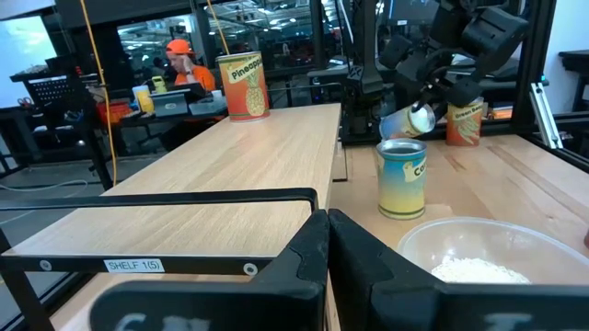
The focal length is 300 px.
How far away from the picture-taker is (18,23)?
10.075 feet

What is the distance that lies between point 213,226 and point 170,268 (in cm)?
3.3

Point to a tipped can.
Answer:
[405,121]

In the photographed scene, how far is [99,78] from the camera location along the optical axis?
207.9cm

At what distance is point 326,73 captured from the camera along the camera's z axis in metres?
1.16

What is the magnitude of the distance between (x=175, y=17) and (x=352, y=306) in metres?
3.83

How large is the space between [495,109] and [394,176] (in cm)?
53.4

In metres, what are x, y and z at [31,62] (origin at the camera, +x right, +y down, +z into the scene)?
(-2.875, -1.142, 3.195)

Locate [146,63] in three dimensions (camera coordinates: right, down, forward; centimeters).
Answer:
(-171.2, -119.0, 336.7)

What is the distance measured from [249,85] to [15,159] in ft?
14.74

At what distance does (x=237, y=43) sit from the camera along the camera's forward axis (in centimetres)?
336.1

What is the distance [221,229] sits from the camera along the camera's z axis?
0.17 meters

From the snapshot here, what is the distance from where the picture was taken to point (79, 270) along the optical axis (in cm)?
16.6

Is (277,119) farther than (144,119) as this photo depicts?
No

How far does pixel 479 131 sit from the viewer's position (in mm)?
699

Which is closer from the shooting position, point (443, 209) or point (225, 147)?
point (225, 147)

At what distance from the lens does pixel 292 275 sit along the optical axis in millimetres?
60

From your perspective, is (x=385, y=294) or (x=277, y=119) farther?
(x=277, y=119)
